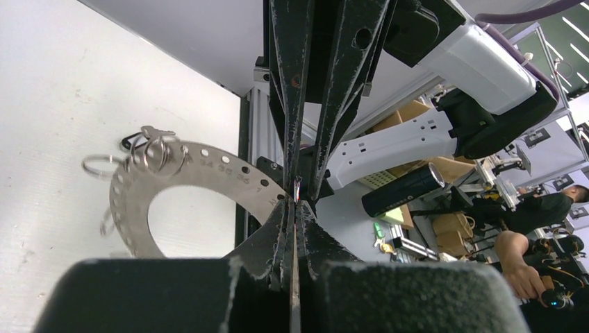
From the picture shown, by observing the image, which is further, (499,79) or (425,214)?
(425,214)

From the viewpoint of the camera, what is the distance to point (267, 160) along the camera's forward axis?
60.9 cm

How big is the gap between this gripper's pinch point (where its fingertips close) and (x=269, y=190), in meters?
0.022

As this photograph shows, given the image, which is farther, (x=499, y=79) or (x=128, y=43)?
(x=128, y=43)

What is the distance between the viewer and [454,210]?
334.7 cm

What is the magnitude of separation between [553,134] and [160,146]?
4630 mm

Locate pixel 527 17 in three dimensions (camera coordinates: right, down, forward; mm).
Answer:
(213, -141, 277)

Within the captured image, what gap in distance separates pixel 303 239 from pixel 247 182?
80mm

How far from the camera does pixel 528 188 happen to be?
12.317ft

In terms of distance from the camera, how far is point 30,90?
14.21 inches

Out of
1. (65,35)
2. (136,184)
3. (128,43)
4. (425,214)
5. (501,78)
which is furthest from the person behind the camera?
(425,214)

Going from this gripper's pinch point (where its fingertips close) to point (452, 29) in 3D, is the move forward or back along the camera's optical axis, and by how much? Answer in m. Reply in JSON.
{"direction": "forward", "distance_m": 0.110}

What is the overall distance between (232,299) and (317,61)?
14.7 centimetres

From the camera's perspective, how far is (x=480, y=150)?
41.0cm

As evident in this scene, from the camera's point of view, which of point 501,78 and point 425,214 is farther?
point 425,214

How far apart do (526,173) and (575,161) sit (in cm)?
49.1

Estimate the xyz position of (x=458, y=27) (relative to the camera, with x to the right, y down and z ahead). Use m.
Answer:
(0.147, -0.131, 0.275)

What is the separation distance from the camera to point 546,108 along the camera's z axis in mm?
356

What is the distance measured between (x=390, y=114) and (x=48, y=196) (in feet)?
2.338

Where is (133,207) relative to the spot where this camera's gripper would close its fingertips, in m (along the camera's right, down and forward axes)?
(-0.099, 0.005, 0.033)

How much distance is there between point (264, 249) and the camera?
0.084m

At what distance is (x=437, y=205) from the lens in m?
3.858

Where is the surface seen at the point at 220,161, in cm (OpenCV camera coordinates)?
(-4.2, -0.4, 16.2)

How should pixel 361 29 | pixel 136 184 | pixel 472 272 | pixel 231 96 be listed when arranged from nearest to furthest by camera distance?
pixel 472 272
pixel 361 29
pixel 136 184
pixel 231 96

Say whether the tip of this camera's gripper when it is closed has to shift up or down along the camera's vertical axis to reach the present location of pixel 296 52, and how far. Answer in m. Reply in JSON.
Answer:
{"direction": "up", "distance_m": 0.076}

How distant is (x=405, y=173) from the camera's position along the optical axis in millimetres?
827

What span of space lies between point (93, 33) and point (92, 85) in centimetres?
10.8
